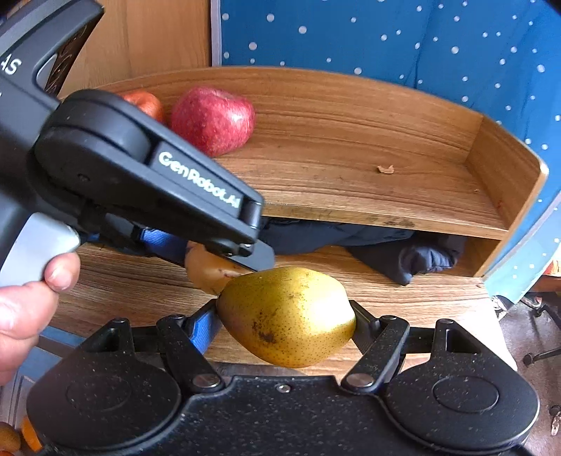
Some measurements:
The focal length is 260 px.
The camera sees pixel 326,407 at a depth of 48 mm.
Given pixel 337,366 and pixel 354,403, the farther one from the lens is pixel 337,366.
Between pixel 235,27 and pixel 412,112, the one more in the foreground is pixel 235,27.
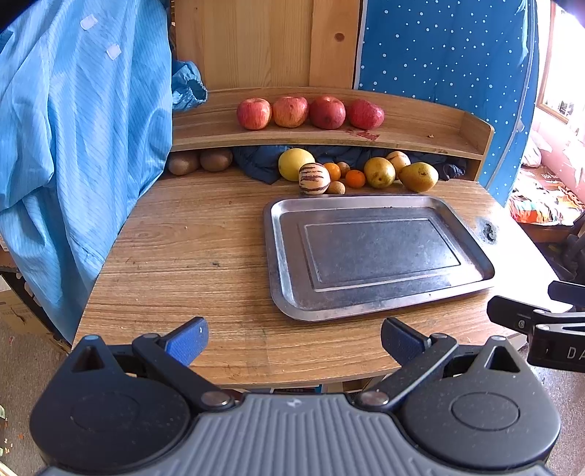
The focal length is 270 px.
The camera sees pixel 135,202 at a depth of 380 mm.
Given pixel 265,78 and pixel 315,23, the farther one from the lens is pixel 265,78.
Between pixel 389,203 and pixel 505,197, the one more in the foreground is pixel 389,203.
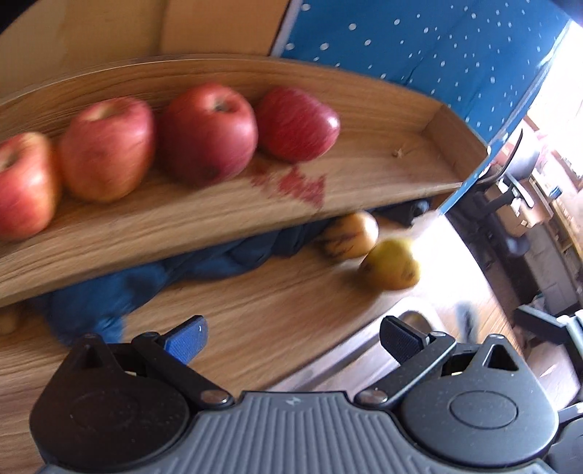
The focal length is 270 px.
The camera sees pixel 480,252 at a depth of 1478 mm.
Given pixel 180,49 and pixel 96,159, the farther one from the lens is pixel 180,49.
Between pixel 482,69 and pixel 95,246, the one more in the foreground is pixel 95,246.
